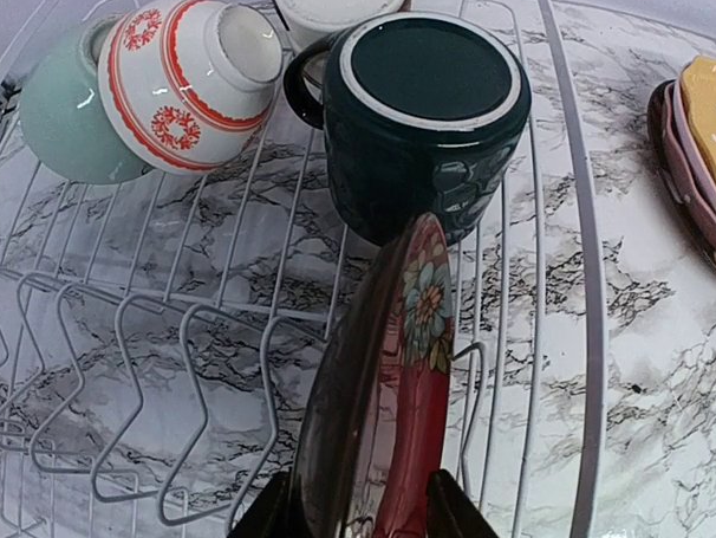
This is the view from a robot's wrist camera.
From the camera, how far is the spot at <264, 395>? -> 206mm.
What's the distance to the spot at <200, 472> from the camera position? -> 191mm.
The spot at <177, 525> is less than 300mm from camera, true? Yes or no? -> Yes.
Now find how far the spot at <177, 525> is from the spot at <75, 401>. -> 102mm.
camera to the spot at <509, 195> distance pls -> 246mm.
